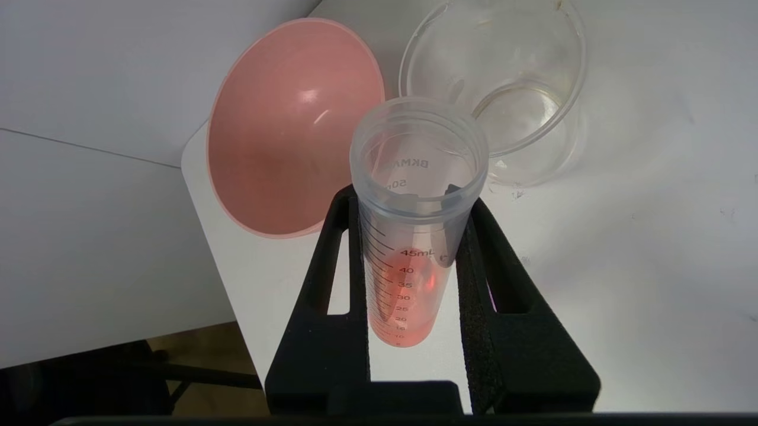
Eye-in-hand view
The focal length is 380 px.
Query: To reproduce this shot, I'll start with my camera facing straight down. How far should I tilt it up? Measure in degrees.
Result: 27
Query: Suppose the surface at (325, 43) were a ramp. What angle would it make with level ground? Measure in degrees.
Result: 70
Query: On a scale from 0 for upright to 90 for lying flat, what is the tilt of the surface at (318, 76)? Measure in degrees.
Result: 38
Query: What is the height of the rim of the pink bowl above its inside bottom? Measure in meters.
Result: 0.066
